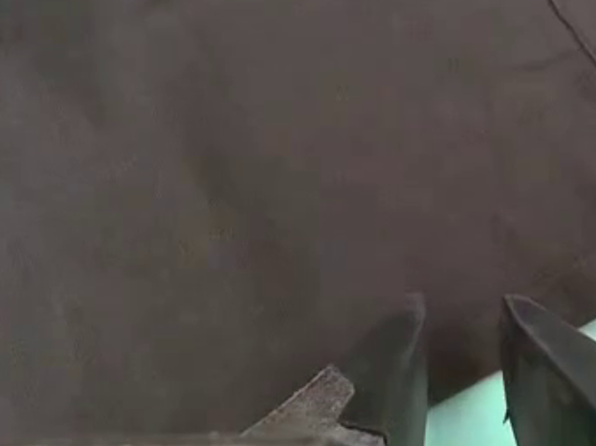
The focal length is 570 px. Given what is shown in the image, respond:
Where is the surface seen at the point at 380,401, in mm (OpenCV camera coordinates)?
(10, 21, 65)

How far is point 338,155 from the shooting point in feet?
0.47

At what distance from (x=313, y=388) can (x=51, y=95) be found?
0.14m

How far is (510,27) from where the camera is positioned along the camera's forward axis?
0.14 metres

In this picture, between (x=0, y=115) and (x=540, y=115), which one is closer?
(x=540, y=115)

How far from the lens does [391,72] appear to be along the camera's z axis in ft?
0.47

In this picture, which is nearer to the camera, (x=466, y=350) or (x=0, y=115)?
(x=466, y=350)

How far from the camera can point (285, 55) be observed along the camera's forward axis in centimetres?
15.3

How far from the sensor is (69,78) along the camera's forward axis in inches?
6.87

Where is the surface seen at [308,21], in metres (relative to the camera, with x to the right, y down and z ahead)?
(0.003, -0.053, 0.153)

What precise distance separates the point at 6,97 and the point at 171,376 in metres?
0.10

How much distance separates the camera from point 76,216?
0.537 feet

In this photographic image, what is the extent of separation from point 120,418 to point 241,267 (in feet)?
0.15

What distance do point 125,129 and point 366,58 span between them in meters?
0.07

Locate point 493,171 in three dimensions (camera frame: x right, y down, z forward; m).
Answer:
(0.046, -0.012, 0.129)

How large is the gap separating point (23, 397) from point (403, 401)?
119mm

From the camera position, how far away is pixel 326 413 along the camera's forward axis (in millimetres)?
63

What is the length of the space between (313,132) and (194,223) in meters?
0.04

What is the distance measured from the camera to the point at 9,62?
0.597 feet

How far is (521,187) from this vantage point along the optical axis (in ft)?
0.41
